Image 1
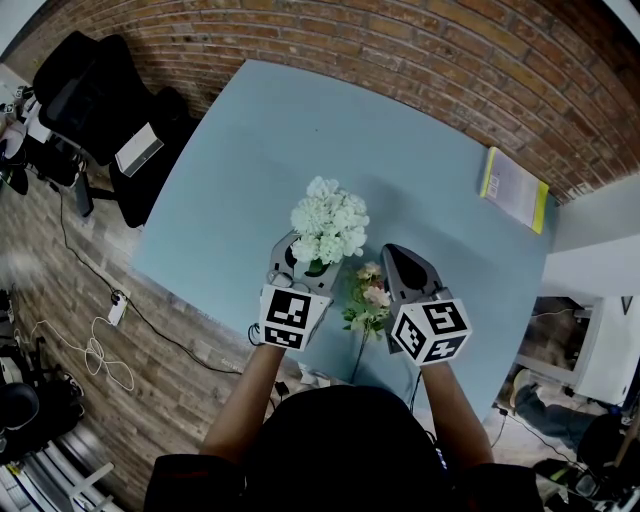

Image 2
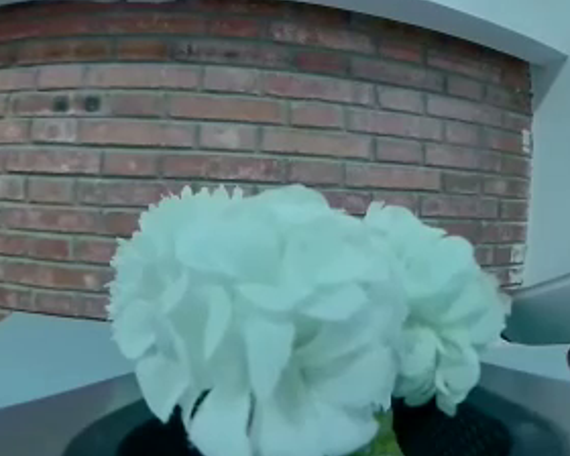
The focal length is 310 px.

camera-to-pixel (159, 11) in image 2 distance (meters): 0.532
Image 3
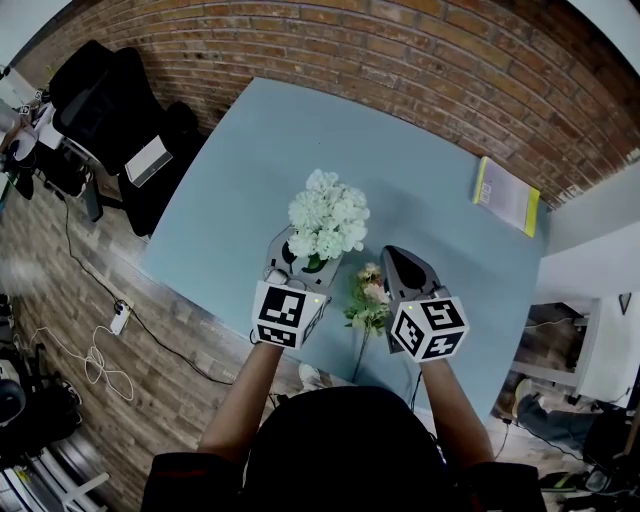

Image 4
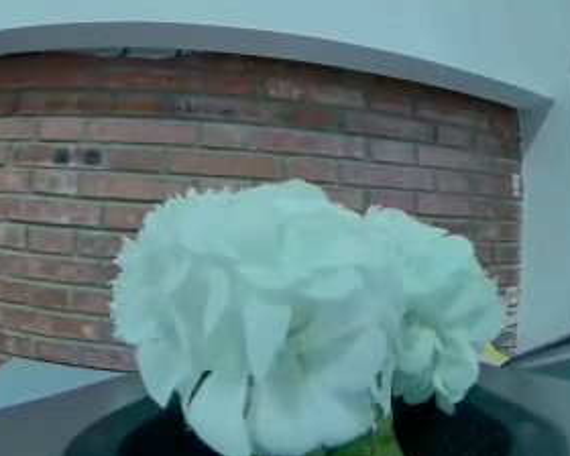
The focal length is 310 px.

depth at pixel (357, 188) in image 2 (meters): 0.631
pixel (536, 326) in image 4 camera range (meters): 0.655
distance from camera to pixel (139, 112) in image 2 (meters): 0.559
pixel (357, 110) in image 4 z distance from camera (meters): 0.652
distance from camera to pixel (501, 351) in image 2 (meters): 0.486
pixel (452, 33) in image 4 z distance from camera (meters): 0.532
